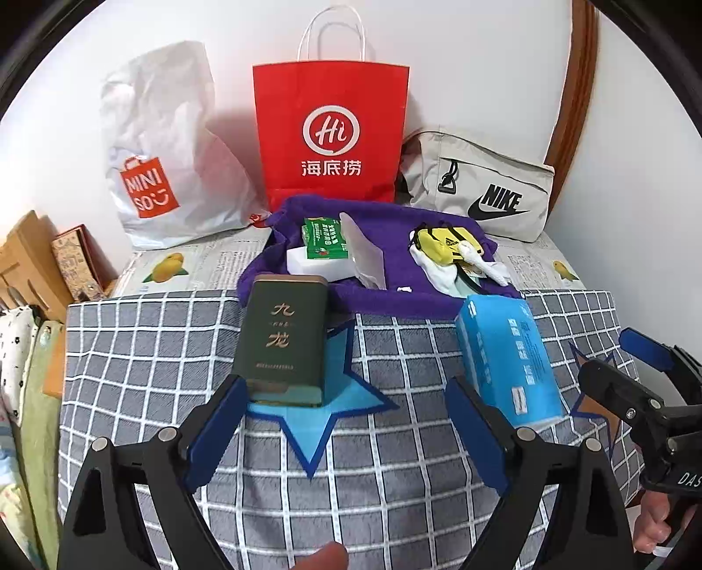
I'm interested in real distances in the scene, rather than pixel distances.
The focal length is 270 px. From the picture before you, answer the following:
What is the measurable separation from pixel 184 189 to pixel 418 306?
35.1 centimetres

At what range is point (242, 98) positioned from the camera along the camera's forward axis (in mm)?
364

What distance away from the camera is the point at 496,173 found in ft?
1.30

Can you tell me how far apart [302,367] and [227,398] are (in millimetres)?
123

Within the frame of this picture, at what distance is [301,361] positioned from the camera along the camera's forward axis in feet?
0.71

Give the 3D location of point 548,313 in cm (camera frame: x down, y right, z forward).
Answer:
(1.4, 31.5, 33.5)

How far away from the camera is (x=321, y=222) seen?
0.38m

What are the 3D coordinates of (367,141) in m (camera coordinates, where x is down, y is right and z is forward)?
(-0.255, 0.033, 0.365)

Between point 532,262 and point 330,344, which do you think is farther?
point 532,262

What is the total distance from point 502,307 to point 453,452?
0.543 ft

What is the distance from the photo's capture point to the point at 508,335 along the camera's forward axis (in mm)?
245

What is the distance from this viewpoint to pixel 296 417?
0.24 metres

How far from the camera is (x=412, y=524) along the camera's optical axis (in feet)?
0.58

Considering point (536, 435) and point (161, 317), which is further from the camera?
point (161, 317)

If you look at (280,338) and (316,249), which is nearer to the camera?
(280,338)

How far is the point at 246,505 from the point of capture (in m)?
0.17

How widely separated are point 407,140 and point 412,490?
54.7 cm

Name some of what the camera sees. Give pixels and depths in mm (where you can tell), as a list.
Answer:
- yellow mini bag (442, 243)
- white plastic bag (166, 149): 249 mm
- green packet (325, 239): 350 mm
- red paper bag (331, 131): 348 mm
- translucent pouch (363, 258): 329 mm
- grey checked cloth (394, 482): 203 mm
